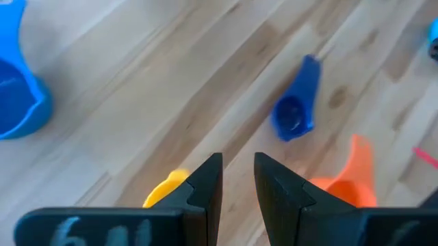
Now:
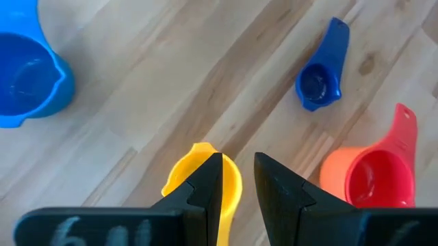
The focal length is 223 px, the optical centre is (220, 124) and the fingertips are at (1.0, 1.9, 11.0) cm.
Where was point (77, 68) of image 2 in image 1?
[55, 91]
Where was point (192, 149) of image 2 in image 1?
[169, 177]
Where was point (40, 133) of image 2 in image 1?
[12, 154]
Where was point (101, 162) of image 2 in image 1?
[76, 184]
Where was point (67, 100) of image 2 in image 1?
[42, 122]
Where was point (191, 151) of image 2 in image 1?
[168, 178]
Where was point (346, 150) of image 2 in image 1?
[316, 181]
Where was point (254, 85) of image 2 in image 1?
[233, 113]
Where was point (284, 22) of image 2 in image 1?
[263, 54]
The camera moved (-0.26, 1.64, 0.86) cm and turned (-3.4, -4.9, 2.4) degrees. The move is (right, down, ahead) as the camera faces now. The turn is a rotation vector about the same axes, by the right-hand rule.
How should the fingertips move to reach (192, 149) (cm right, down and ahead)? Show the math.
Match in image 1: (169, 177)
Lens distortion: small
Corrected for the turn = (169, 177) rotated by (3.4, 4.9, -2.4) degrees = (191, 164)
Disparity in y = 164 - 149 = 15 px
Pixels from centre = 164 - 124 = 40 px
Depth = (focal length * move down - pixels from centre * move ahead) / disparity = (223 * 1.64 - 40 * 0.86) / 15 = (365.72 - 34.4) / 15 = 331.32 / 15 = 22.1 cm
Right of the camera = (x - centre x) * depth / focal length = (192 - 220) * 22.1 / 223 = -2.8 cm
Down from the camera = (y - centre y) * depth / focal length = (149 - 124) * 22.1 / 223 = 2.5 cm
Offset = (right, down, depth) - fingertips = (-2.8, 2.5, 22.1) - (1.0, 1.9, 11.0) = (-3.8, 0.6, 11.1) cm
Between the fingers? no
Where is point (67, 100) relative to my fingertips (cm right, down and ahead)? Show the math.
Match in image 1: (42, 122)
Lens distortion: small
Corrected for the turn = (42, 122) rotated by (3.4, 4.9, -2.4) degrees = (71, 116)
Disparity in y = 116 - 100 = 16 px
Pixels from centre = 116 - 124 = -8 px
Depth = (focal length * move down - pixels from centre * move ahead) / disparity = (223 * 1.64 - (-8) * 0.86) / 16 = (365.72 - (-6.88)) / 16 = 372.6 / 16 = 23.3 cm
Right of the camera ≈ -16.2 cm
Down from the camera ≈ -2.6 cm
Offset = (right, down, depth) - fingertips = (-16.2, -2.6, 23.3) - (1.0, 1.9, 11.0) = (-17.2, -4.5, 12.3) cm
Between the fingers? no
